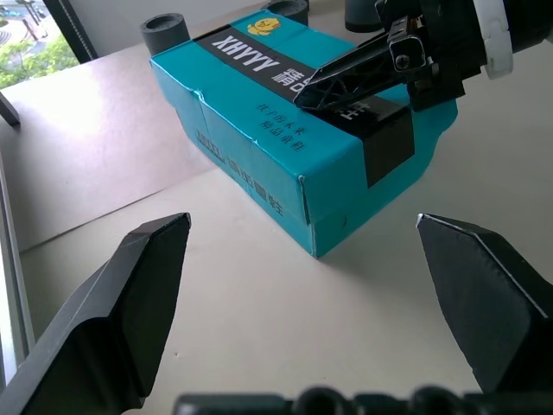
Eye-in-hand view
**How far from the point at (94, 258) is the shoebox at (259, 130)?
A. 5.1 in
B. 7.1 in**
B

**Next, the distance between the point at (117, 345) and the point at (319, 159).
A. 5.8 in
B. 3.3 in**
A

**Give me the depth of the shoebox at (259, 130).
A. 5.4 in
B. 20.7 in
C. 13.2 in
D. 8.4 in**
D

